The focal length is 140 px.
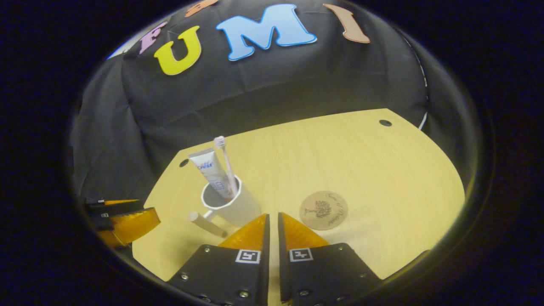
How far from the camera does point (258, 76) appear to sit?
421 mm

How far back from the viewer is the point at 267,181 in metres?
0.334

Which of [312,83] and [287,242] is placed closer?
[287,242]

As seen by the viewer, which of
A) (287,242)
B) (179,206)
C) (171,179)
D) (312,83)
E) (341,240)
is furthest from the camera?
(171,179)

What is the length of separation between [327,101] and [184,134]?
72.7 centimetres

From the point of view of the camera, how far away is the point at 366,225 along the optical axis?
0.168 meters

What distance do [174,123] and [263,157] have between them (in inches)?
22.54

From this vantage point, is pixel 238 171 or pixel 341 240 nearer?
pixel 341 240

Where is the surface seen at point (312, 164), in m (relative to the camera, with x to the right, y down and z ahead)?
(0.108, -0.006, 0.335)

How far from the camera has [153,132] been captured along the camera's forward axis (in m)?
0.636

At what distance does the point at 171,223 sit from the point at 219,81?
1.953 ft

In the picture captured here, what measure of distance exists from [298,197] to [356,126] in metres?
0.363

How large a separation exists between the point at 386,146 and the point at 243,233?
0.411 metres

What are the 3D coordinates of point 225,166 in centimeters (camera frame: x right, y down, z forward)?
(-14.1, 0.2, 44.7)

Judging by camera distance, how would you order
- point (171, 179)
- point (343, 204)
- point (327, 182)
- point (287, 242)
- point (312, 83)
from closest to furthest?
point (287, 242), point (343, 204), point (327, 182), point (312, 83), point (171, 179)

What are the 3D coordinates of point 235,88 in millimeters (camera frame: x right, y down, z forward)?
(-129, -347, 462)

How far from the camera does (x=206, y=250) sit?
6.8 cm

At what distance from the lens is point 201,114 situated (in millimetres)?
558

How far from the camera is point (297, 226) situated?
0.114 metres

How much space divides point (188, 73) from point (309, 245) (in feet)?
2.340

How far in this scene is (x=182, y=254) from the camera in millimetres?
207

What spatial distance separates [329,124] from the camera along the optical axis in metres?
0.463

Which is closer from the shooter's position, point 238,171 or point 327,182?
point 327,182
